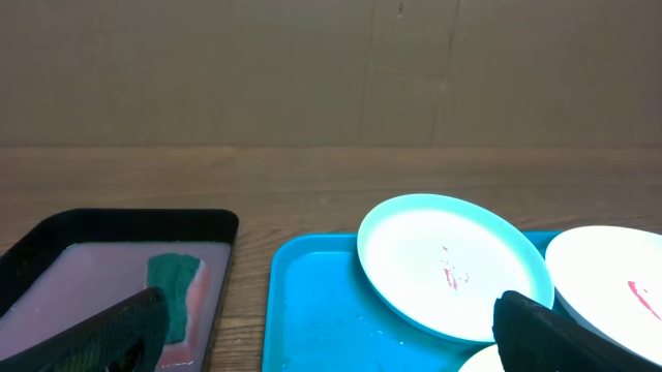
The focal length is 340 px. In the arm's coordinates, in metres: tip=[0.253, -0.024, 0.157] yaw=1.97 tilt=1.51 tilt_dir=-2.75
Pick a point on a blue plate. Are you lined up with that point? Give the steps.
Blue plate: at (450, 264)
Where the gripper would land if lowered straight down: below the picture
Gap right in the picture ≈ 0.133 m
Gap up in the picture ≈ 0.191 m
Picture right, in the arm's axes = (cos(yaw), sin(yaw)) = (cos(1.97), sin(1.97)) = (-0.389, 0.921)
Picture up, in the arm's axes = (-sin(yaw), cos(yaw)) = (-0.921, -0.389)
Move = gap right × picture right + gap up × picture up = 0.133 × (-0.389, 0.921) + 0.191 × (-0.921, -0.389) = (-0.228, 0.048) m
Target = tip + move = (0.253, -0.024) + (-0.228, 0.048) = (0.025, 0.024) m
Distance to move = √((-0.228)² + 0.048²) = 0.233 m
Lined up (within 0.02 m)? 0.233 ≥ 0.02, so no
